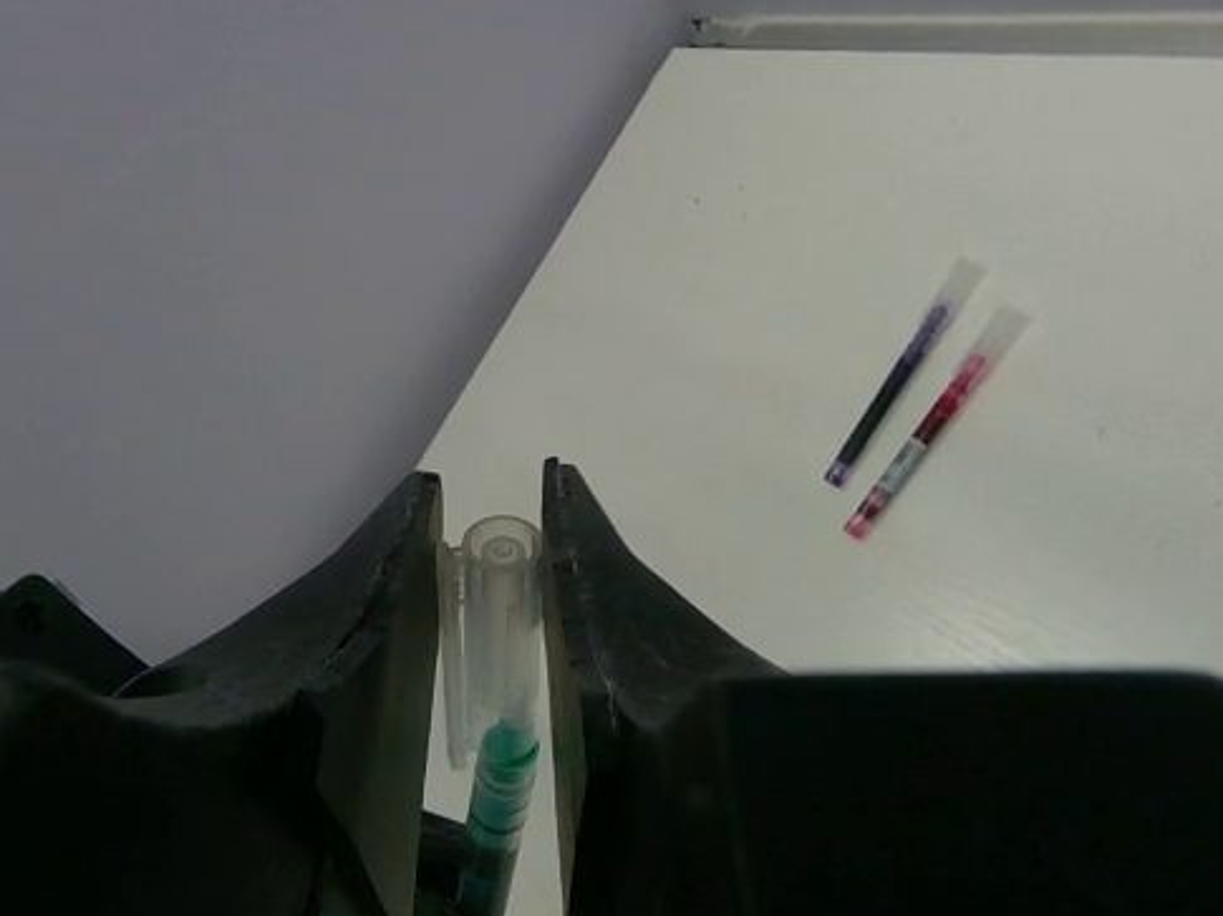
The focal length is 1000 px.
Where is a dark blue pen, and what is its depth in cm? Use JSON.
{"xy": [964, 278], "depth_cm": 52.6}
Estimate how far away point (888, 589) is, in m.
0.474
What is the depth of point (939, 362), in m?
0.513
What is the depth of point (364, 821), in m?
0.070
